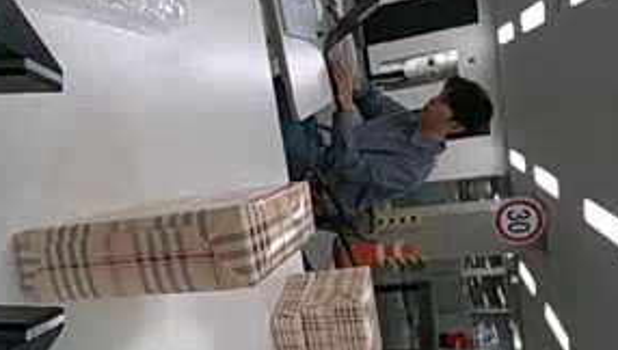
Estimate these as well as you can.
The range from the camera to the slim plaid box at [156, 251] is 16.5 centimeters.
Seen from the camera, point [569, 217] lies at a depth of 580.7 centimeters.
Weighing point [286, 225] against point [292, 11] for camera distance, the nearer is point [286, 225].
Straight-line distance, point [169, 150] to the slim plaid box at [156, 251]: 16.8 centimeters.
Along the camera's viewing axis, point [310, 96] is 128.5 centimeters out.
